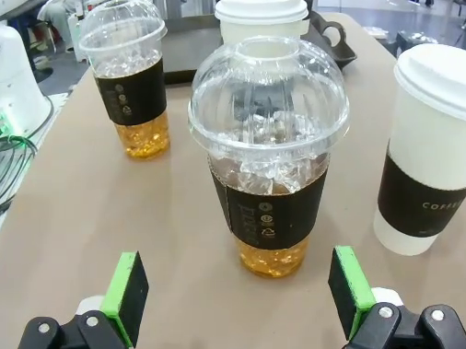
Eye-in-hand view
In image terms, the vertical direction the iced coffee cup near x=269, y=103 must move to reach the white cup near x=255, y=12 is up.
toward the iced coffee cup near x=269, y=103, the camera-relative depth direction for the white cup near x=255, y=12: closer
